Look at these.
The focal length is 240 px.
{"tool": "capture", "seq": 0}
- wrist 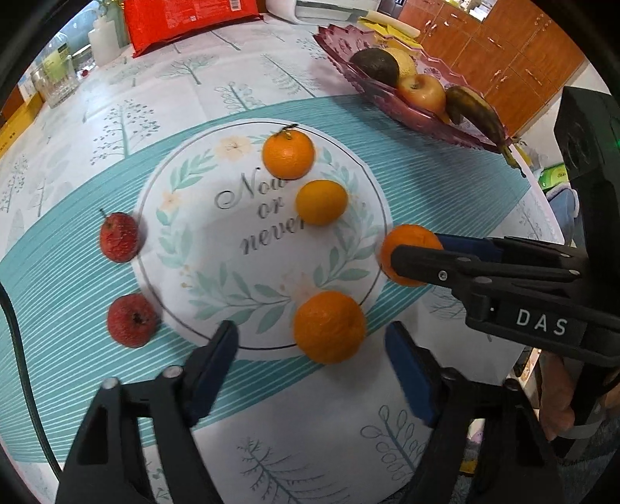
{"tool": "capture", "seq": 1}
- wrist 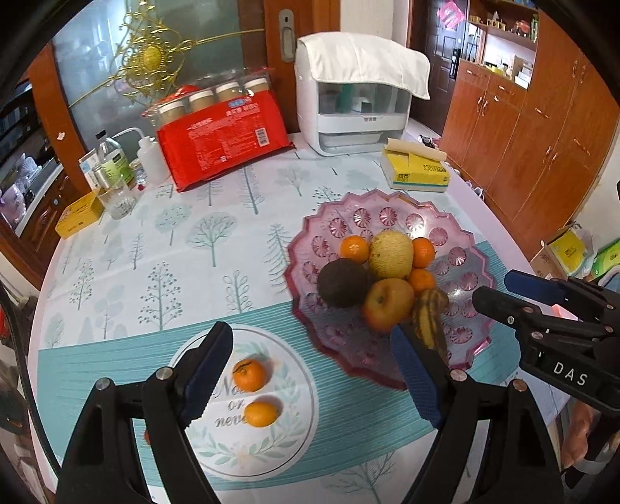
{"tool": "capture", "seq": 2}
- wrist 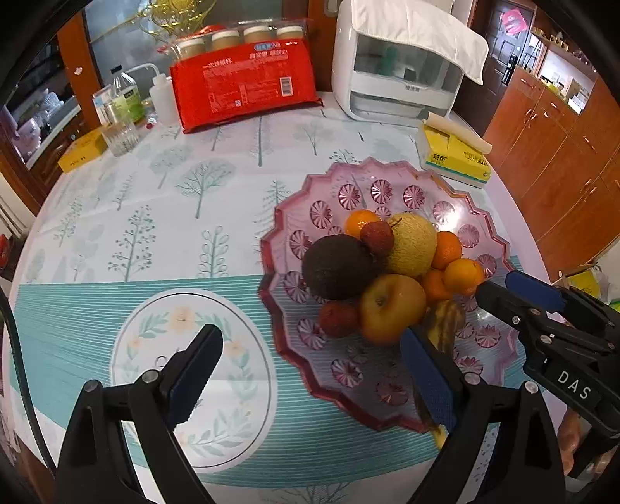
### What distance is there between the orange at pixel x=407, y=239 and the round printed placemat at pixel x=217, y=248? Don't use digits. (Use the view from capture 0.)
Twelve centimetres.

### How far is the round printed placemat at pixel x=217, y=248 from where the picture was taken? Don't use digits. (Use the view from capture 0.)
Fifteen centimetres.

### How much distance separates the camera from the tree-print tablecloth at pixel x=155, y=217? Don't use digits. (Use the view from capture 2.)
Twenty-nine centimetres.

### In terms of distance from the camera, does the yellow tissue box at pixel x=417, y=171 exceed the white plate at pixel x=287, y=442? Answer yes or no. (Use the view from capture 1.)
Yes.

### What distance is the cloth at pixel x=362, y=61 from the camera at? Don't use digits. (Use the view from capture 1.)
Thirty-three centimetres.

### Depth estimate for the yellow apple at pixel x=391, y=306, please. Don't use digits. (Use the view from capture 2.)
Eighteen centimetres.

